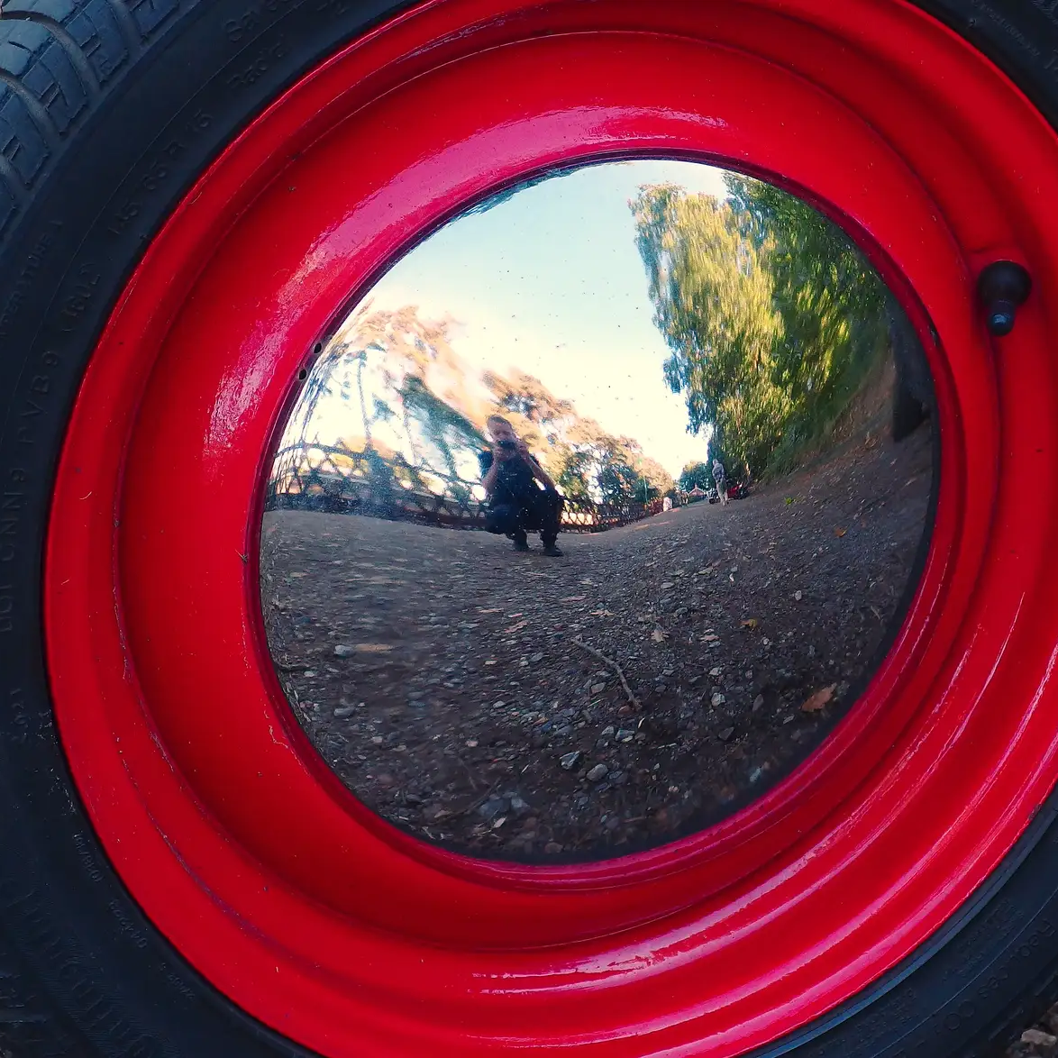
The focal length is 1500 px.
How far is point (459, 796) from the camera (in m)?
0.499
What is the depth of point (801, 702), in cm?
53.5
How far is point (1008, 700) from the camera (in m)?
0.548
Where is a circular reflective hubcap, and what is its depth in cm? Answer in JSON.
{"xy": [613, 485], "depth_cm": 48.1}
